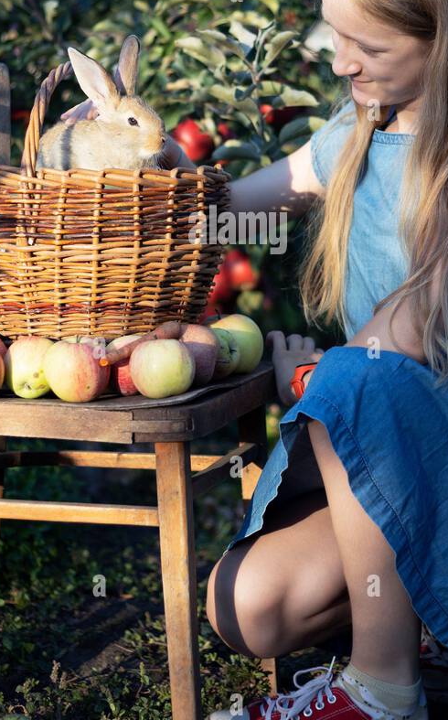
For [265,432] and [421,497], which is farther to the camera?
[265,432]

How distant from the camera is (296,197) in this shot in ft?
8.30

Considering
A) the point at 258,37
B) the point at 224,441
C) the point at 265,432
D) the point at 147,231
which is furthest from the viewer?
the point at 224,441

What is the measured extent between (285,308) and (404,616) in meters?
2.05

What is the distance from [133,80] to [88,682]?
123cm

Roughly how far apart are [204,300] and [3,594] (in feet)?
3.82

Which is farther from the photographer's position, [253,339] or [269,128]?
[269,128]

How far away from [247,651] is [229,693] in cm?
19

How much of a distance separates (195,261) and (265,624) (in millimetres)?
693

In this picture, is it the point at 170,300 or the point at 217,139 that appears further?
the point at 217,139

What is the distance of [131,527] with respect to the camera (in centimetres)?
369

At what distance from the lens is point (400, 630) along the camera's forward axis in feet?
6.76

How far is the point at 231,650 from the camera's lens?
2.65m

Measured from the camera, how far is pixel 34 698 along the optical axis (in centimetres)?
236

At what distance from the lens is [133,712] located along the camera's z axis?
92.7 inches

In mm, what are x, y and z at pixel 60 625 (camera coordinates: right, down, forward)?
(-381, 618, 2833)

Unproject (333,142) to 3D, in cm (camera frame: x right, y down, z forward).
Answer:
(23, -45, 244)

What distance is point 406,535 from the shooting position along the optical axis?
6.59 ft

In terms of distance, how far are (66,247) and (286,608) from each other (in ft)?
2.60

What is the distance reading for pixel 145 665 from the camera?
2.62 m

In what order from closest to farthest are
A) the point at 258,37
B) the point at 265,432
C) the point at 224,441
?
1. the point at 265,432
2. the point at 258,37
3. the point at 224,441

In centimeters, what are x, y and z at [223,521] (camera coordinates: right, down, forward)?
(0, 49, 362)

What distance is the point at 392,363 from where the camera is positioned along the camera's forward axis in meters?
2.01
